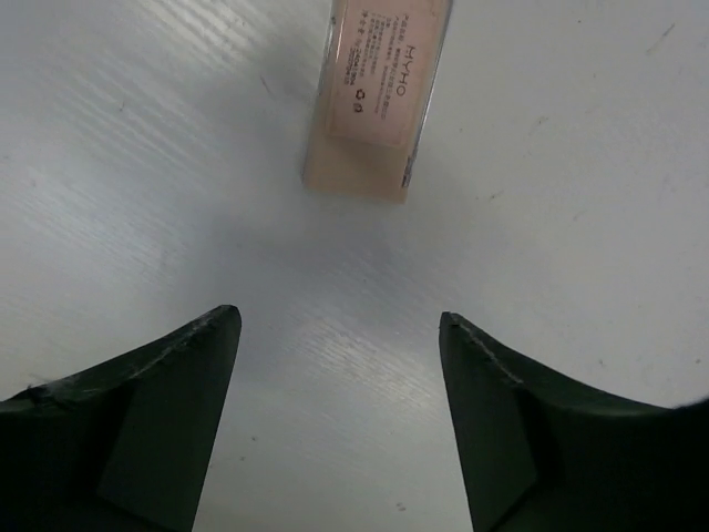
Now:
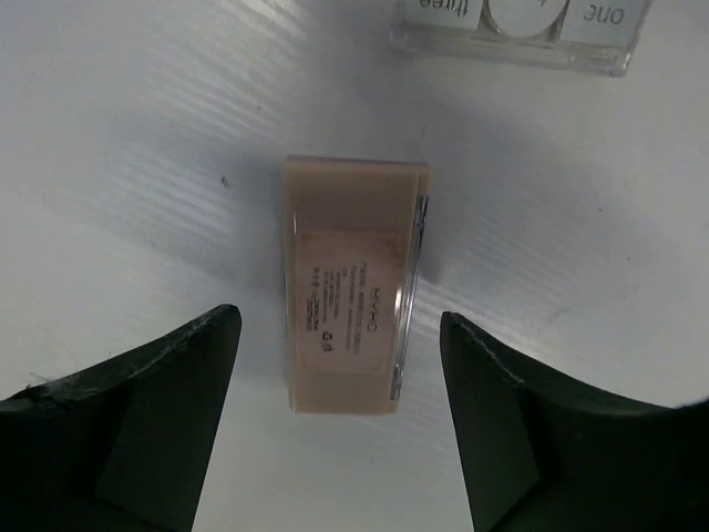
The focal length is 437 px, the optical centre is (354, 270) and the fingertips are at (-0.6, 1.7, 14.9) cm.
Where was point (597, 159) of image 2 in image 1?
out of view
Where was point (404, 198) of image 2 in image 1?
out of view
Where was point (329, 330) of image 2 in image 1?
[363, 88]
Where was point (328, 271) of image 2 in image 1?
[375, 18]
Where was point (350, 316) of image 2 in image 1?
[384, 74]
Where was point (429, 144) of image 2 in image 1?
out of view
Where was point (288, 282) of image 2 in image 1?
[336, 27]
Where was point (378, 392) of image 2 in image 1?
[393, 170]
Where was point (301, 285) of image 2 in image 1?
[348, 30]
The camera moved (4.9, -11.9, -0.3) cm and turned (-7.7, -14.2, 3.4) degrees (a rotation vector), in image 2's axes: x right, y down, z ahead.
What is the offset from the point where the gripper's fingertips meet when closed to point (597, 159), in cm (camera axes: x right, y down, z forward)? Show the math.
Same point in image 1: out of view, so can't triangulate
Depth by eye: about 13.8 cm
Right of the camera = (x - centre x) * depth / focal length = (597 - 354) * 13.8 / 437 = 7.7 cm
Down from the camera = (y - centre y) * depth / focal length = (159 - 270) * 13.8 / 437 = -3.5 cm
Offset = (right, down, depth) - fingertips = (7.7, -3.5, 13.8) - (-0.6, 1.7, 14.9) = (8.3, -5.2, -1.1) cm
Would the fingertips close on that exact spot? no
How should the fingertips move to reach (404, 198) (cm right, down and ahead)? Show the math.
Same point in image 1: out of view, so can't triangulate
Depth by eye: about 13.7 cm
Right of the camera = (x - centre x) * depth / focal length = (404 - 354) * 13.7 / 437 = 1.6 cm
Down from the camera = (y - centre y) * depth / focal length = (198 - 270) * 13.7 / 437 = -2.3 cm
Offset = (right, down, depth) - fingertips = (1.6, -2.3, 13.7) - (-0.6, 1.7, 14.9) = (2.2, -4.0, -1.2) cm
Would the fingertips close on that exact spot? no
